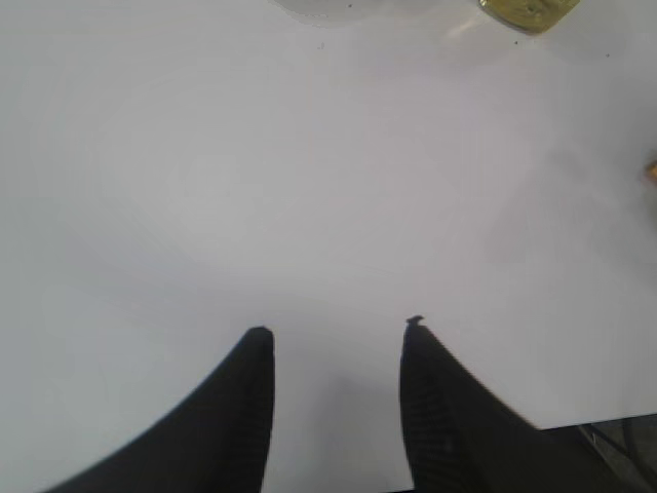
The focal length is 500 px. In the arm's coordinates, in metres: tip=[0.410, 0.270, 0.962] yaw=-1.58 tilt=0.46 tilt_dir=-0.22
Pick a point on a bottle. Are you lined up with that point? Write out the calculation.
Bottle: at (535, 15)
Going straight down, the gripper lands at: (301, 307)
Offset right in the picture ≈ 0.149 m
Offset up in the picture ≈ 0.190 m
Picture right, in the arm's axes = (cos(yaw), sin(yaw)) = (cos(-1.58), sin(-1.58)) = (-0.009, -1.000)
Picture up, in the arm's axes = (-sin(yaw), cos(yaw)) = (1.000, -0.009)
Move = offset right × picture right + offset up × picture up = 0.149 × (-0.009, -1.000) + 0.190 × (1.000, -0.009) = (0.189, -0.151) m
New position = tip + move = (0.410, 0.270) + (0.189, -0.151) = (0.599, 0.119) m
Length of the move = √(0.189² + (-0.151)²) = 0.242 m
Lined up (within 0.02 m)? 0.242 ≥ 0.02, so no
